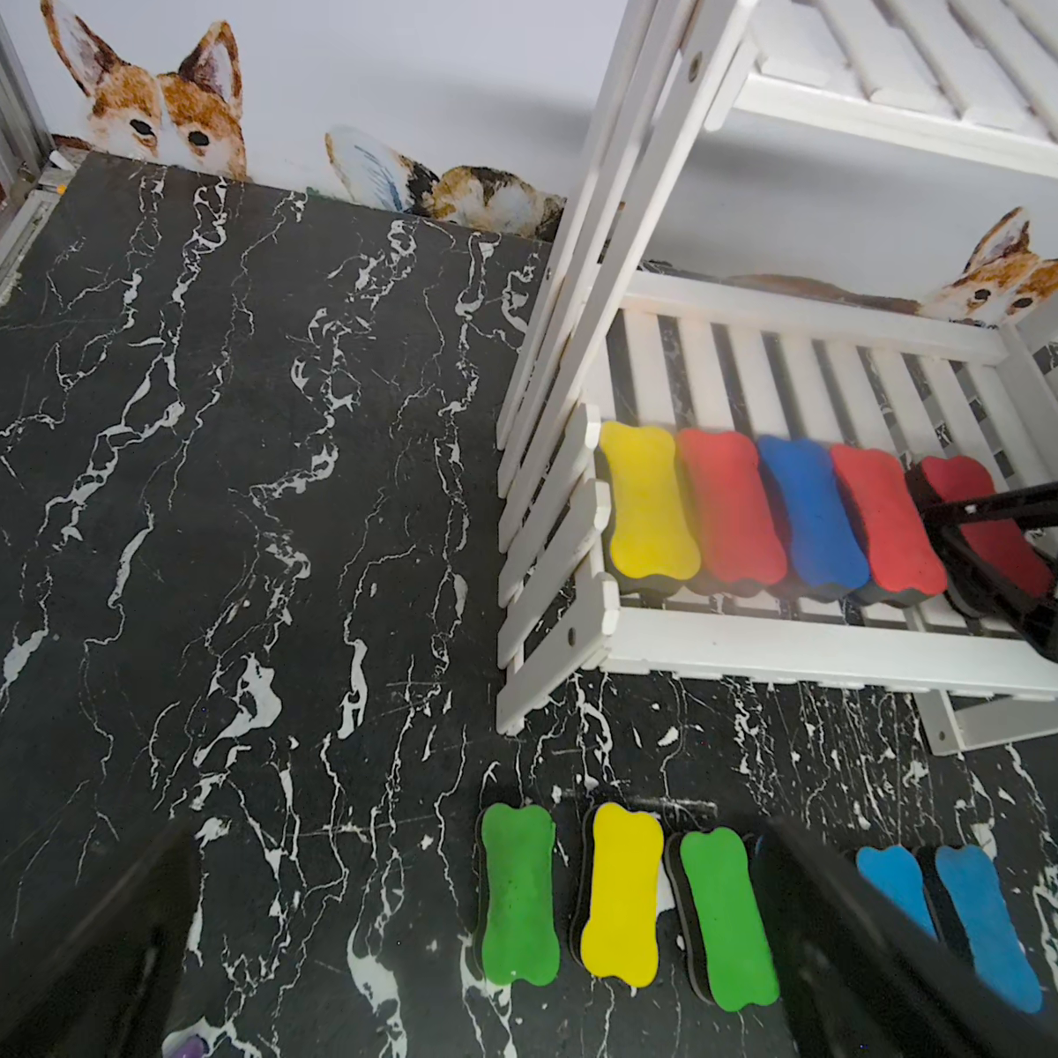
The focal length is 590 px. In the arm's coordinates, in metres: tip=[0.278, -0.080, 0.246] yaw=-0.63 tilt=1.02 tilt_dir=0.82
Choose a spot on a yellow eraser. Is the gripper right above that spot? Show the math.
Yellow eraser: pixel (619, 935)
Spot straight below the gripper: (391, 879)
Gap right in the image ~ 0.111 m
Gap up in the image ~ -0.022 m
Image right, in the arm's axes = (cos(yaw), sin(yaw)) = (cos(-0.63), sin(-0.63)) = (0.808, -0.589)
Image up, in the arm's axes = (-sin(yaw), cos(yaw)) = (0.589, 0.808)
Move = gap right * image right + gap up * image up = 0.111 * (0.808, -0.589) + (-0.022) * (0.589, 0.808) = (0.077, -0.083) m
Target = tip + move = (0.278, -0.080) + (0.077, -0.083) = (0.355, -0.163) m
Distance to move = sqrt(0.077**2 + (-0.083)**2) = 0.113 m
Lined up (within 0.02 m)? 0.113 >= 0.02, so no
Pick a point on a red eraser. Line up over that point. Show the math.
Red eraser: pixel (742, 553)
Spot straight below the gripper: (391, 879)
Gap right in the image ~ 0.124 m
Gap up in the image ~ 0.105 m
Image right, in the arm's axes = (cos(yaw), sin(yaw)) = (cos(-0.63), sin(-0.63)) = (0.808, -0.589)
Image up, in the arm's axes = (-sin(yaw), cos(yaw)) = (0.589, 0.808)
Move = gap right * image right + gap up * image up = 0.124 * (0.808, -0.589) + 0.105 * (0.589, 0.808) = (0.162, 0.012) m
Target = tip + move = (0.278, -0.080) + (0.162, 0.012) = (0.440, -0.068) m
Distance to move = sqrt(0.162**2 + 0.012**2) = 0.162 m
Lined up before moving (within 0.02 m)? 0.162 >= 0.02, so no
